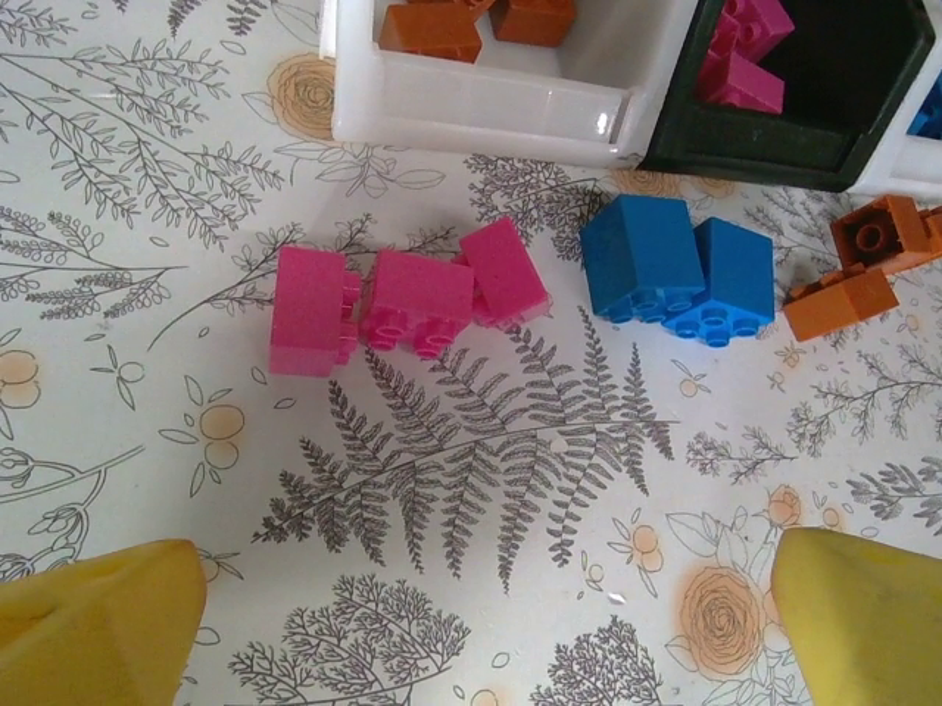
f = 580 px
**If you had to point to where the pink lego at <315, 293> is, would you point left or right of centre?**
left

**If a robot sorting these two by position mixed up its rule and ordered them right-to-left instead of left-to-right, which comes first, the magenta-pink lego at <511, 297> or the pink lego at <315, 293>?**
the magenta-pink lego

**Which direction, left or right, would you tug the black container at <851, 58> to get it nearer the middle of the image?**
left

